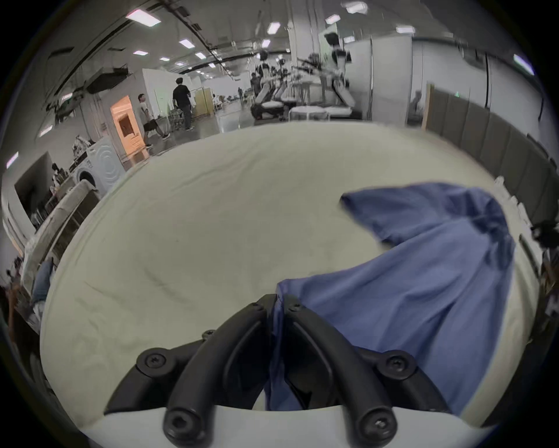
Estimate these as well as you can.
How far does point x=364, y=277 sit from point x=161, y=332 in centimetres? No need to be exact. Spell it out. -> twenty-three centimetres
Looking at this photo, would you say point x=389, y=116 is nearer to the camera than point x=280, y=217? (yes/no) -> no
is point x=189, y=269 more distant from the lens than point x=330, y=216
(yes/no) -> no
